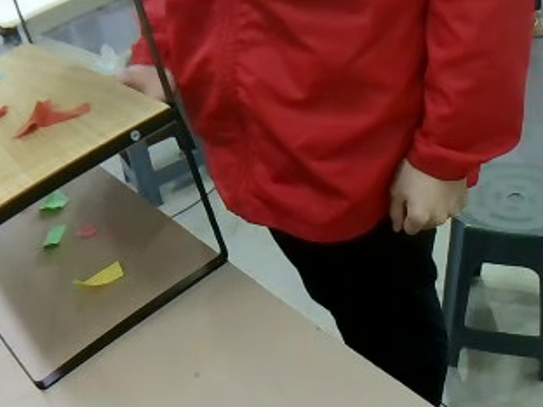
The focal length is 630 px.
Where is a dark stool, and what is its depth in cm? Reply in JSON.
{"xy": [519, 216], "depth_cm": 127.1}
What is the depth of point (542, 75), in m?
2.635
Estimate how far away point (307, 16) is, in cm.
52.3
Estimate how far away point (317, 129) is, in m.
0.589
